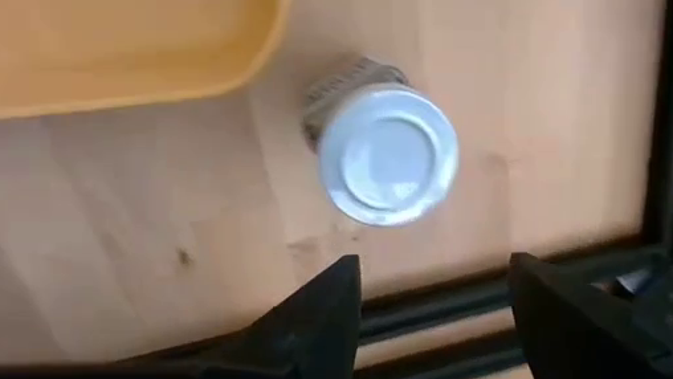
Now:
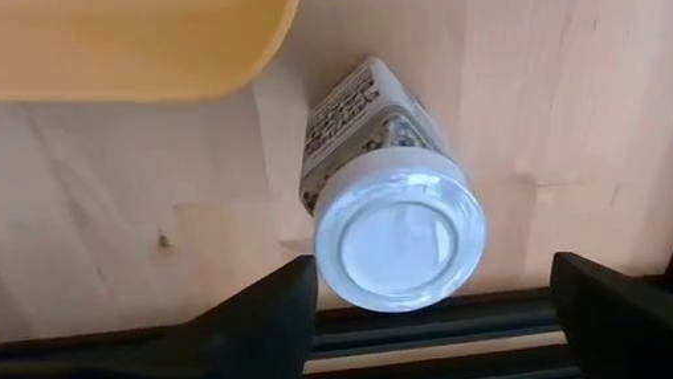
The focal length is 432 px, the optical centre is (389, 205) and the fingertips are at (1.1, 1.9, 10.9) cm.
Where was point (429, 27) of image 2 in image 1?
[396, 24]
